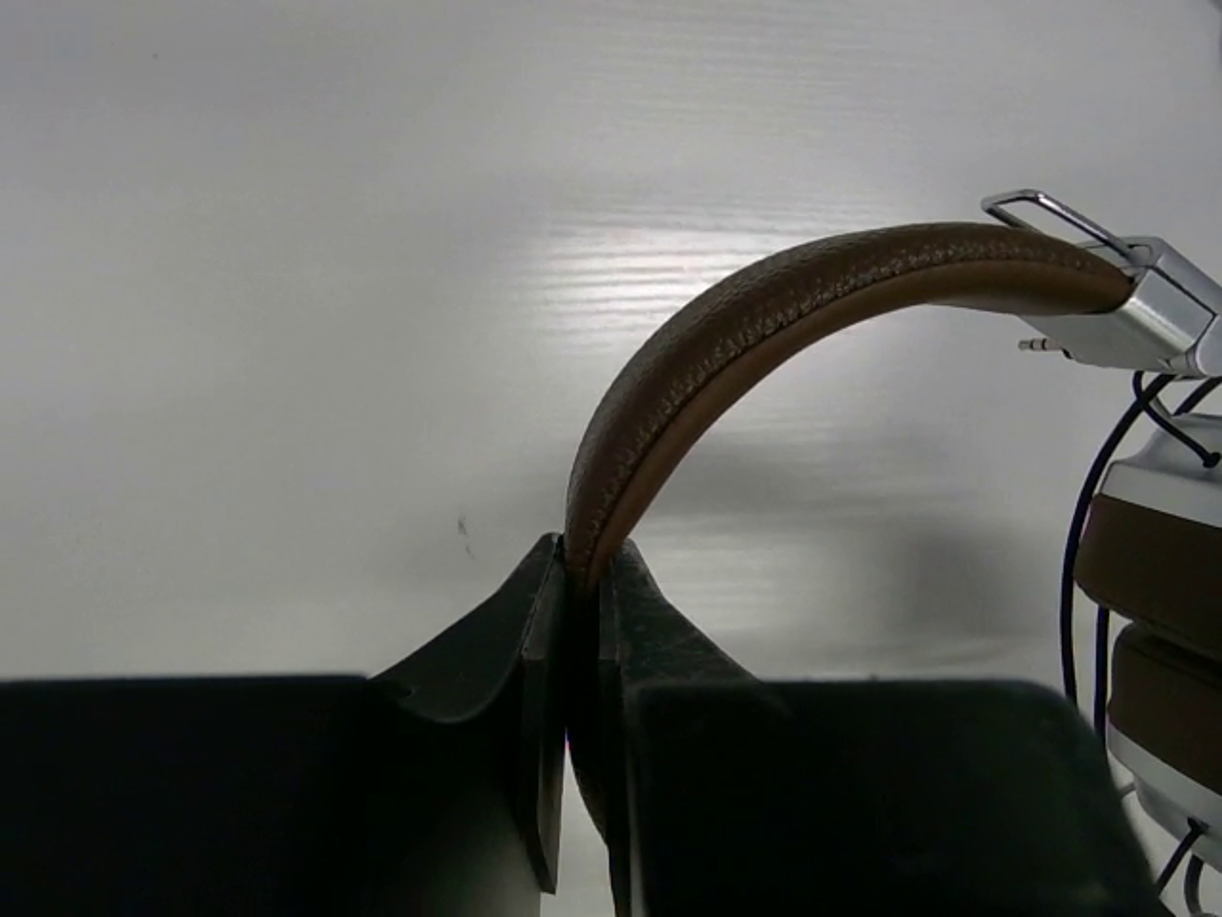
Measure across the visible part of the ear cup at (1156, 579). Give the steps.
Real size ≈ 2.4 cm
Opposite edges: (1144, 625), (1175, 516)
Size in pixels = √((1175 − 1144)² + (625 − 516)²) = 113 px
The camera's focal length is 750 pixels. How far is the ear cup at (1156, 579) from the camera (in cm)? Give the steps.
Distance from the camera = focal length × real size ÷ size in pixels = 750 × 2.4 ÷ 113 = 15.9 cm
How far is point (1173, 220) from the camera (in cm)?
26.8
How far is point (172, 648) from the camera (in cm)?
22.1
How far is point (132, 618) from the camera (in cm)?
22.0
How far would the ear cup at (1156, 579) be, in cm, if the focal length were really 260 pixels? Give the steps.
Distance from the camera = focal length × real size ÷ size in pixels = 260 × 2.4 ÷ 113 = 5.5 cm
